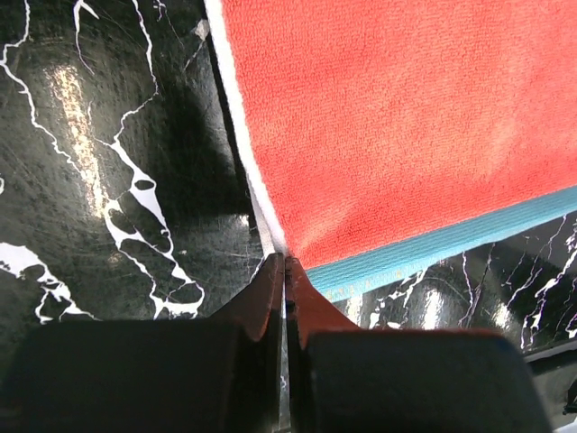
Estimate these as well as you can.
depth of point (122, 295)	168 millimeters
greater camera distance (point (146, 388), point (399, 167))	point (399, 167)
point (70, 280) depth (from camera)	157 millimeters
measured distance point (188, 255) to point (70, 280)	52 millimeters
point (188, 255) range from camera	169 millimeters
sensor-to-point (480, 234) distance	189 millimeters
